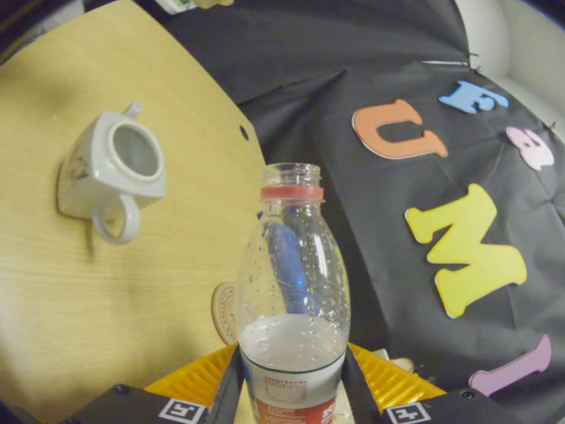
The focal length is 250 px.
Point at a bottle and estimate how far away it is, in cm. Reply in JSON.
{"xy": [293, 302], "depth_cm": 10.1}
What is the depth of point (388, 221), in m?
0.680
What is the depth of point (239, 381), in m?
0.107
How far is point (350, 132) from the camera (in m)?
0.828
